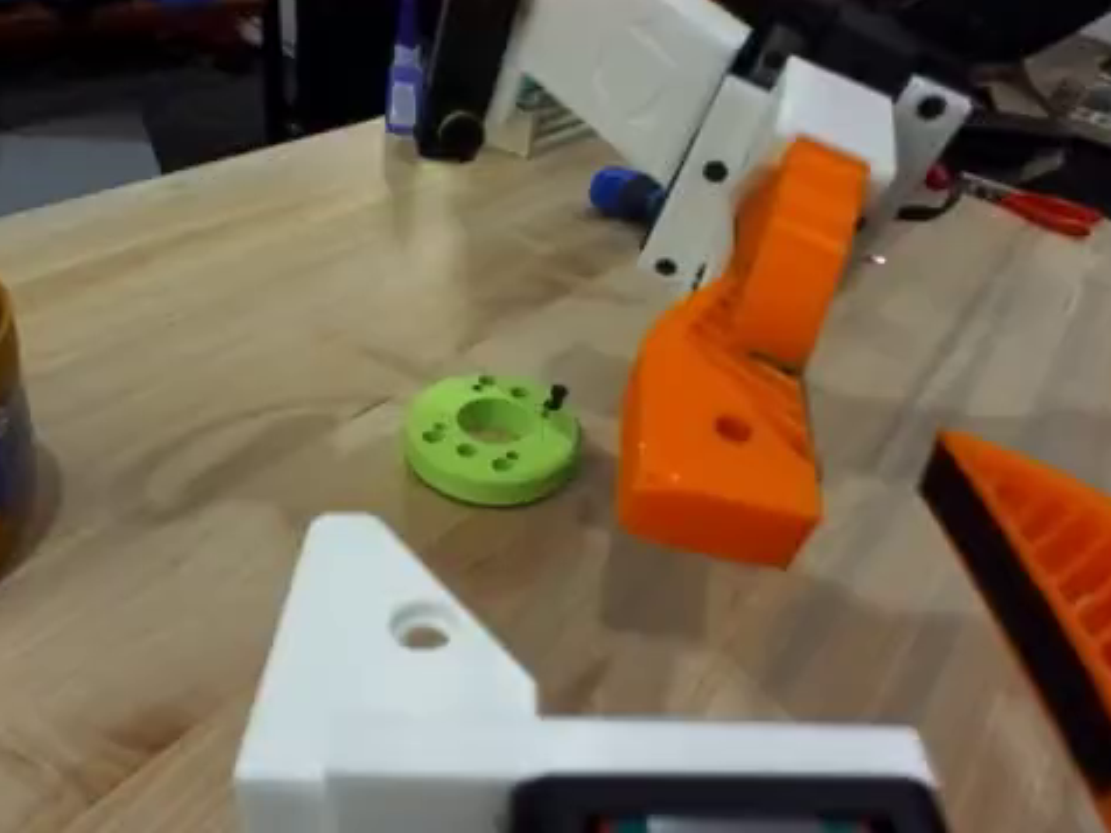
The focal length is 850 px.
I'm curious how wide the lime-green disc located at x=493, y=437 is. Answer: 3 in wide.
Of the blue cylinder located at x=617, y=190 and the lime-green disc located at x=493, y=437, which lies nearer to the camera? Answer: The lime-green disc is closer to the camera.
